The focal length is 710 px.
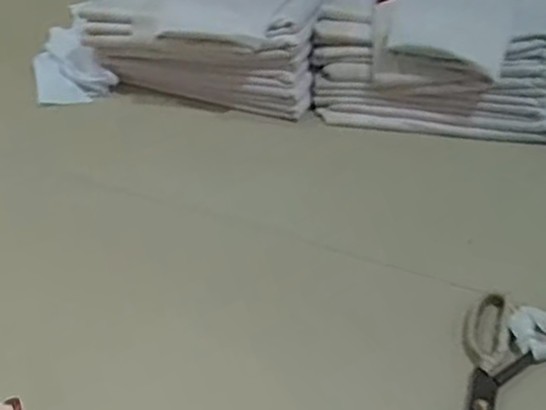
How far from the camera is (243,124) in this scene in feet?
2.983

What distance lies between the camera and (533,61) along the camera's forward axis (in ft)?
2.597

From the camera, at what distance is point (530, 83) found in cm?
80.1

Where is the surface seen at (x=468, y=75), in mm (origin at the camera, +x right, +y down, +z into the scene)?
(228, -150, 810)

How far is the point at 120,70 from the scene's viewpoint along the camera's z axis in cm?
94.0

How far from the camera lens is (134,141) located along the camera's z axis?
0.935m

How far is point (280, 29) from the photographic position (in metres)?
0.836

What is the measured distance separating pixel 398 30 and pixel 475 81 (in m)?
0.108

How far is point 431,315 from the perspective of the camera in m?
0.669

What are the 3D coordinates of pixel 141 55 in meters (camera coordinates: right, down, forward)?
(-0.165, -0.189, 0.899)

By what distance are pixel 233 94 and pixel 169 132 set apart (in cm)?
10.2

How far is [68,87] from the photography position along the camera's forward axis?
3.135ft

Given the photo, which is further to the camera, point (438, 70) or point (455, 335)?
point (438, 70)

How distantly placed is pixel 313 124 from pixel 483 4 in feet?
0.843

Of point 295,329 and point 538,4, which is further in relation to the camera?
point 538,4

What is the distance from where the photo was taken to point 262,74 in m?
0.868

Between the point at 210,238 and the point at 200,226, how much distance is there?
3.7 centimetres

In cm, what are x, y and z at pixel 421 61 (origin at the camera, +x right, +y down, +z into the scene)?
(17.5, -16.9, 82.3)

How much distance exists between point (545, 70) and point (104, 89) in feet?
1.835

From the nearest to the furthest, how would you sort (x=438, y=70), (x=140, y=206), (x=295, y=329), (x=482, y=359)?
(x=482, y=359), (x=295, y=329), (x=438, y=70), (x=140, y=206)

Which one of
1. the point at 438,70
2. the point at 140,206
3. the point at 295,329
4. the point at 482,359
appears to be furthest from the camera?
the point at 140,206

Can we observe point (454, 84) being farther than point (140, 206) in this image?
No

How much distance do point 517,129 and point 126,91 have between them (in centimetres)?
50.8
